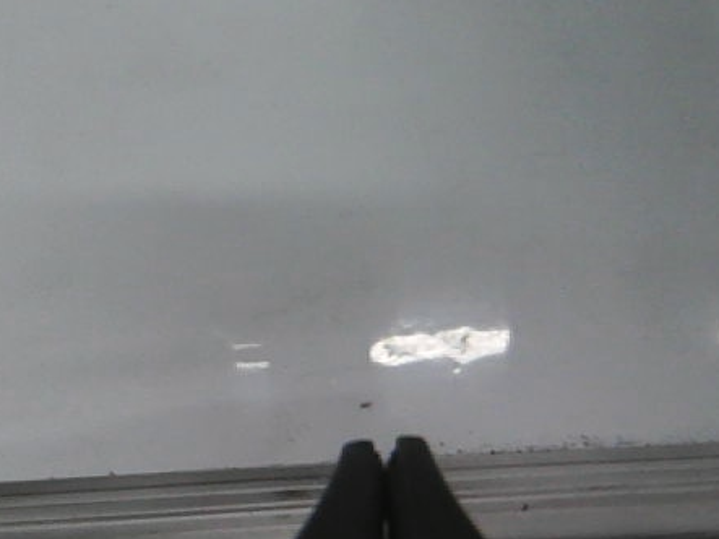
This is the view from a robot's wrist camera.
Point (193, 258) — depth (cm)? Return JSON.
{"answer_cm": 17.8}
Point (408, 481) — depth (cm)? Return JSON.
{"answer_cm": 9.6}
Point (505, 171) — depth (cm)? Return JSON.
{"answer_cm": 17.9}
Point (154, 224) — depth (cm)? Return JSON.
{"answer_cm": 17.8}
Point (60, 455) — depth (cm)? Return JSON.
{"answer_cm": 17.2}
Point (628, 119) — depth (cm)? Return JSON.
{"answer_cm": 17.9}
